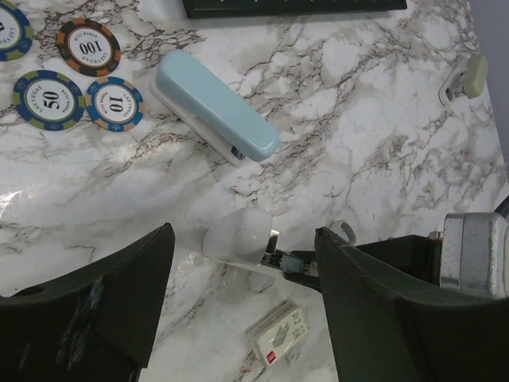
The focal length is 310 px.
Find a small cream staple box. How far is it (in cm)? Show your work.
Location: (281, 329)
Opposite edges: (254, 352), (301, 313)
Span in the image = sqrt((301 - 254)^2 + (352 - 313)^2) = 61 px
Actual span ≈ 5.6 cm
Distance from the camera = focal length * actual span / span in the image = 310 * 5.6 / 61 = 28.5 cm
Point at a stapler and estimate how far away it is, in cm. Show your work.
Location: (183, 83)
Opposite edges: (159, 64), (267, 158)
Span in the image = sqrt((267 - 159)^2 + (158 - 64)^2) = 143 px
Actual span ≈ 10.1 cm
Distance from the camera = focal length * actual span / span in the image = 310 * 10.1 / 143 = 21.9 cm
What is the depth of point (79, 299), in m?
0.071
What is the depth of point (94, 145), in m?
0.219
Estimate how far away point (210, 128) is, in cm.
25.7
